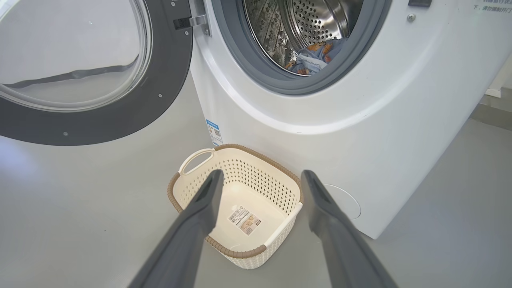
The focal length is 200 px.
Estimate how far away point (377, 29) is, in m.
0.234
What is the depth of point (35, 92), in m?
0.313
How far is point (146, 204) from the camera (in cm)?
56.7
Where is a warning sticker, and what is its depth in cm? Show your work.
Position in the image: (242, 218)
Endpoints: (234, 211), (255, 228)
Apparent span = √((255 - 234)² + (228 - 211)²) = 27 px
Actual span ≈ 7.0 cm
Depth = focal length × actual span / apparent span = 200 × 7.0 / 27 = 51.9 cm
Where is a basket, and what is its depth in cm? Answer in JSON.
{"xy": [262, 200], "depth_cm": 54.3}
